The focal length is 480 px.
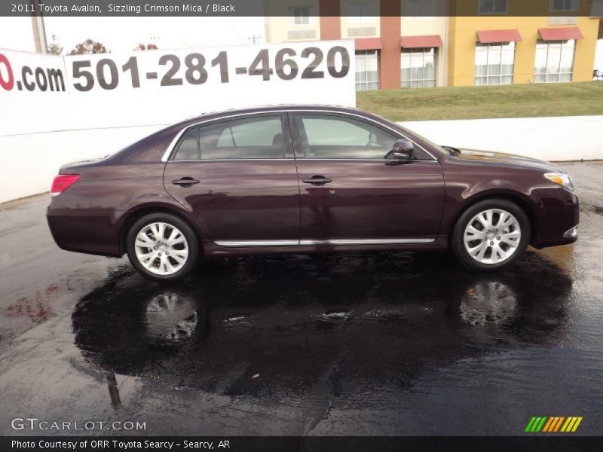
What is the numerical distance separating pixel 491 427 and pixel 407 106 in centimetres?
2073

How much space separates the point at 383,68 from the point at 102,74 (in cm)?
2436

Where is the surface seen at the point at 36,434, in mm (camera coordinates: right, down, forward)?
(-1445, 1136, 2629)

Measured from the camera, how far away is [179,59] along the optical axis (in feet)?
40.6

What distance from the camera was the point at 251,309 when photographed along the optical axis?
13.5 ft

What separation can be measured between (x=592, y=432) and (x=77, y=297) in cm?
425

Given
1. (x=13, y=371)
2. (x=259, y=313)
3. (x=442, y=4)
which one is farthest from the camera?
(x=442, y=4)

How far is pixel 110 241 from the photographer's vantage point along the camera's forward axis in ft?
15.5

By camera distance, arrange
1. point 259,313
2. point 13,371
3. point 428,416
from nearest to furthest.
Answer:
point 428,416
point 13,371
point 259,313

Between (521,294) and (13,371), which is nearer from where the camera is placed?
(13,371)

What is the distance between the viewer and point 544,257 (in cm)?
527

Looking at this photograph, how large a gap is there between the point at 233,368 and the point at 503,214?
117 inches

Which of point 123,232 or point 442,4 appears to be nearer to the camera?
point 123,232

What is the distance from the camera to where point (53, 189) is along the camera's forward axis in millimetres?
4758

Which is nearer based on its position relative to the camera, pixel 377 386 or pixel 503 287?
pixel 377 386

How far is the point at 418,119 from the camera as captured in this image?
1878 cm

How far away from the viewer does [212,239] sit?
470cm

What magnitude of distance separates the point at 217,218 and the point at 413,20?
1280 inches

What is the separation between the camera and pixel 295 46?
11984 mm

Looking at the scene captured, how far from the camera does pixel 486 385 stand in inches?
113

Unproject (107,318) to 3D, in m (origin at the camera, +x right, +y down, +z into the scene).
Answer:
(-1.64, 0.78, 4.09)

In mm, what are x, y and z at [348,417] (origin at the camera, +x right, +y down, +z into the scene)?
(257, 1048, 2635)

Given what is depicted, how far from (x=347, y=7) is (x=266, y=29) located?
594cm
